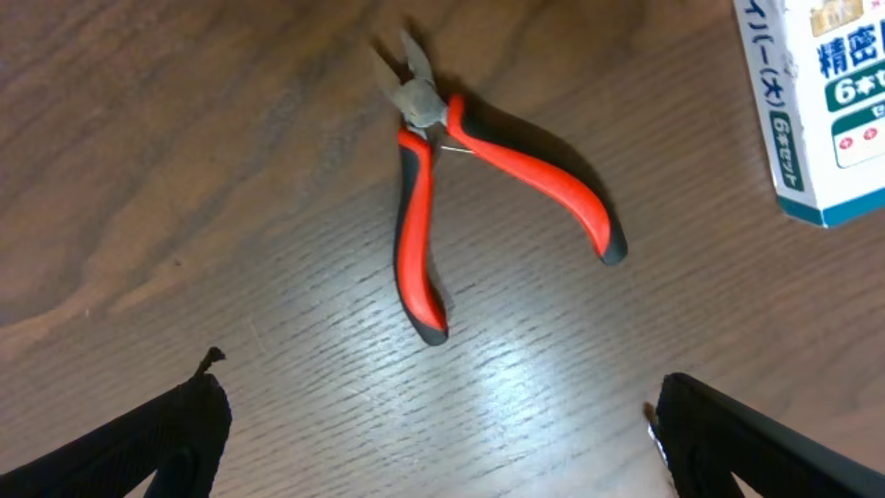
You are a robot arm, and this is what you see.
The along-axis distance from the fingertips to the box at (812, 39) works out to 0.07 m.
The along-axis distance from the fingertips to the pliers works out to 0.07 m.
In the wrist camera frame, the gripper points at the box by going up.
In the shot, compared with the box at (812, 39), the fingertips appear lower.
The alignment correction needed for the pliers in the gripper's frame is 0.01 m left and 0.05 m up.
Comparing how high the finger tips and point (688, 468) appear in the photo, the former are higher.
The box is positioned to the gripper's right.
